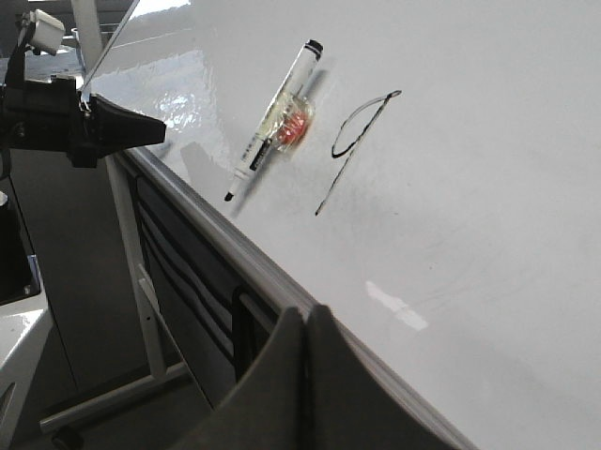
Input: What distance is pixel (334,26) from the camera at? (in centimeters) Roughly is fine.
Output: 38 cm
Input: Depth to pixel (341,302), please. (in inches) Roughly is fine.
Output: 10 in
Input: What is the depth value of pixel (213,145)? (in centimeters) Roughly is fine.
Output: 44 cm
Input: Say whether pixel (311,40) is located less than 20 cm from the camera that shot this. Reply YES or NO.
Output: NO
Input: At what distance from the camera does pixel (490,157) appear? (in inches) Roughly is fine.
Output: 9 in
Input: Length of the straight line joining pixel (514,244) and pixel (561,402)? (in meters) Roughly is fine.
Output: 0.07 m
